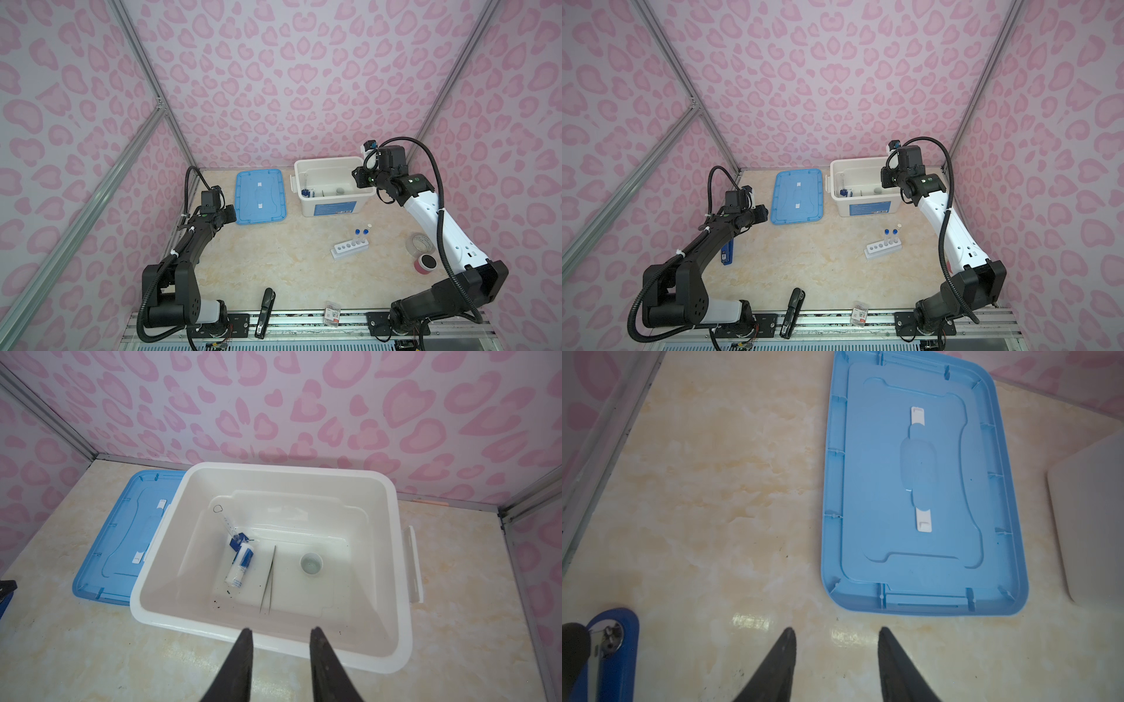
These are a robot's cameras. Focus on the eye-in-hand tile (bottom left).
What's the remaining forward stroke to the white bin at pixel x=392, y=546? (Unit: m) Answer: It's 0.139 metres.
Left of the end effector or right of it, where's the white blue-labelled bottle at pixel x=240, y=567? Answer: The white blue-labelled bottle at pixel x=240, y=567? left.
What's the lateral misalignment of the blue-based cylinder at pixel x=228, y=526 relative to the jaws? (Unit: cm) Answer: Just about 11.0 centimetres left.
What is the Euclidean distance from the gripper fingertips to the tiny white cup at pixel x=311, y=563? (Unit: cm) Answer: About 32.3 centimetres straight-line.
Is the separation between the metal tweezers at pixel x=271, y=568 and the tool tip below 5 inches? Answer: no
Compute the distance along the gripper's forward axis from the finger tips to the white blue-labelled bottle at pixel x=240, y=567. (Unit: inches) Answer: About 10.1 inches, forward only.
